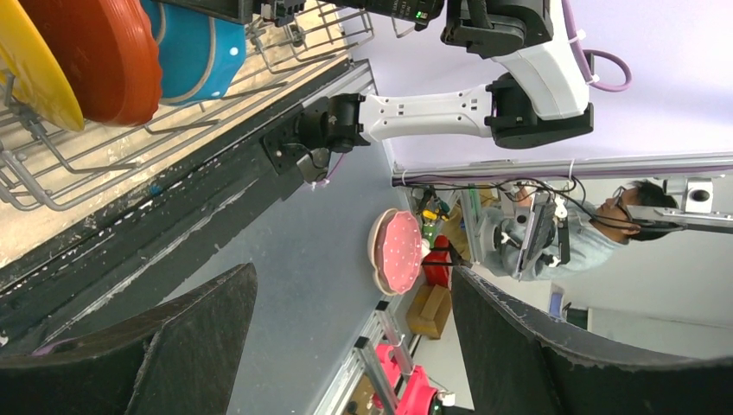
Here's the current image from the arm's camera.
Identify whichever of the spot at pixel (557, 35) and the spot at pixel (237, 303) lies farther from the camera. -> The spot at pixel (557, 35)
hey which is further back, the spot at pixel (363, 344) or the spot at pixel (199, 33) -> The spot at pixel (363, 344)
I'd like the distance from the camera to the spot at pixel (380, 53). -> About 84 cm
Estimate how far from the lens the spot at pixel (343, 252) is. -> About 79 cm
